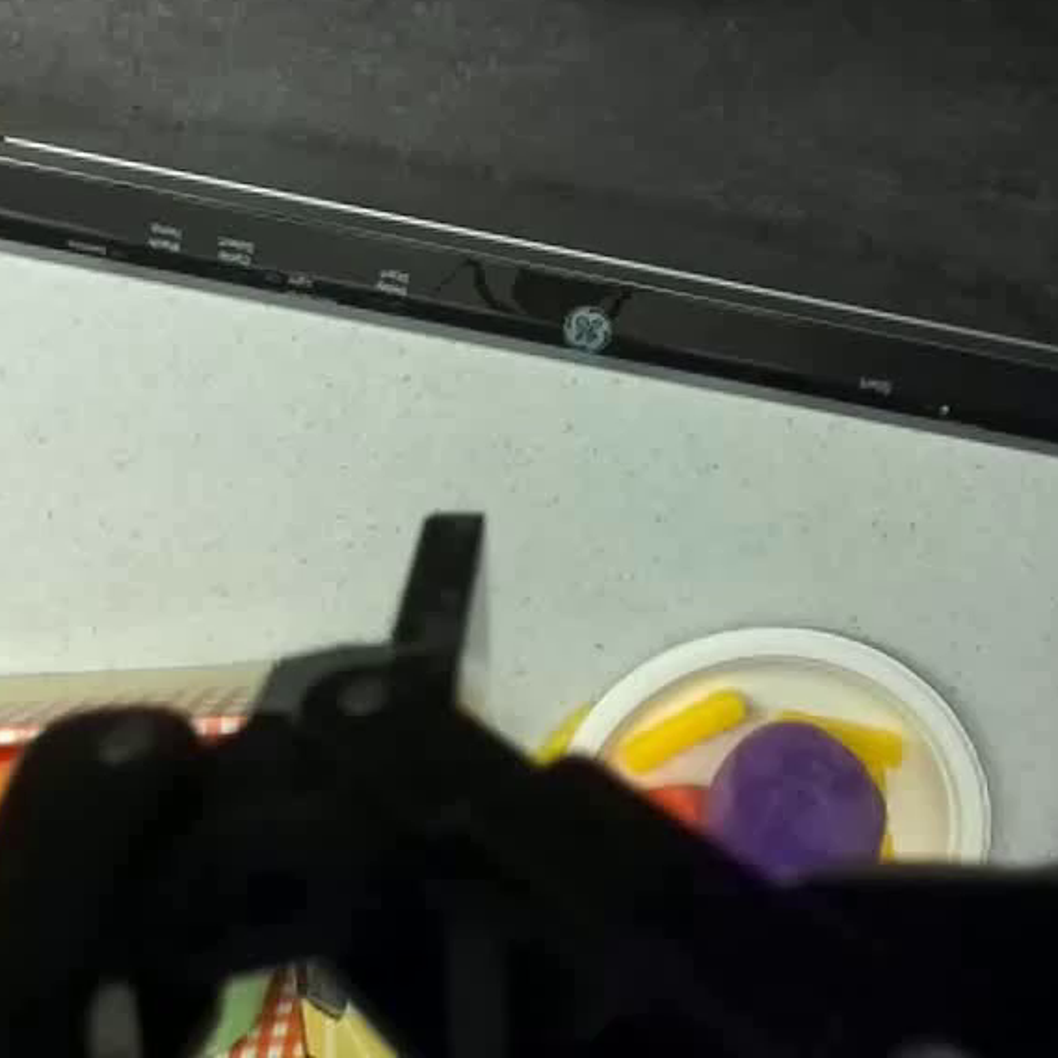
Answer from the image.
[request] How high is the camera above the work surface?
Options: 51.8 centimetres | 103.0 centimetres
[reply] 51.8 centimetres
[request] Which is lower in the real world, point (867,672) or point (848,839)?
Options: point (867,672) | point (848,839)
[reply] point (867,672)
